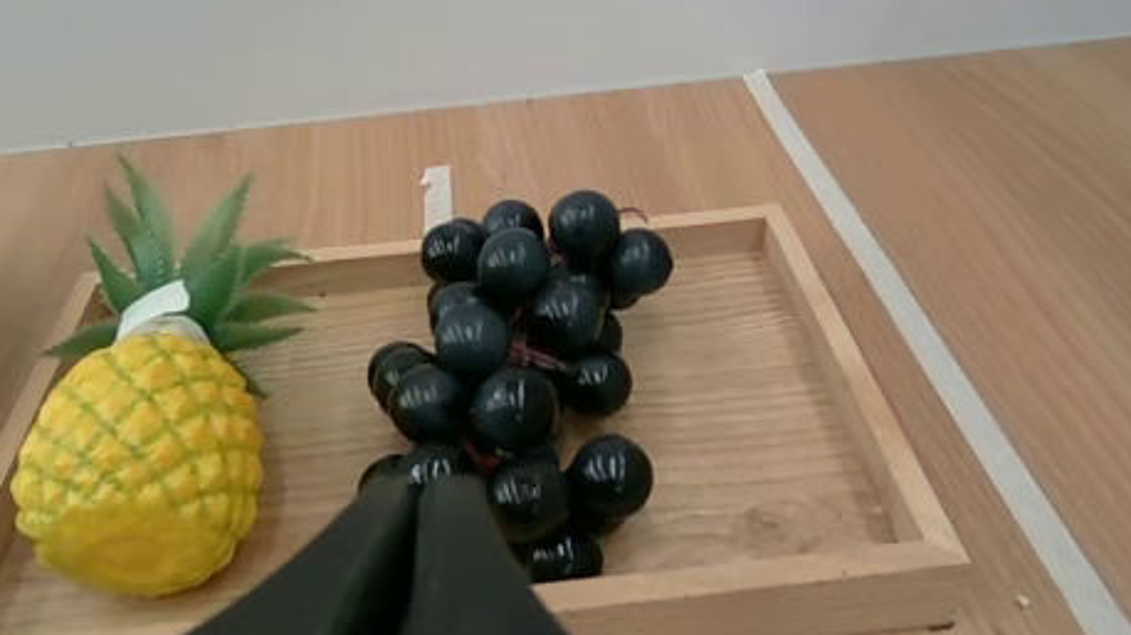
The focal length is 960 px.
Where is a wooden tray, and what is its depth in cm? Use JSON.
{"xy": [776, 609], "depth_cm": 23.1}
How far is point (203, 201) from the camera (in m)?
0.434
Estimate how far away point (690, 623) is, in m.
0.232
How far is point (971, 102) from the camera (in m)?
0.458
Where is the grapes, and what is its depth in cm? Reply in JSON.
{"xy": [527, 374], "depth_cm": 24.1}
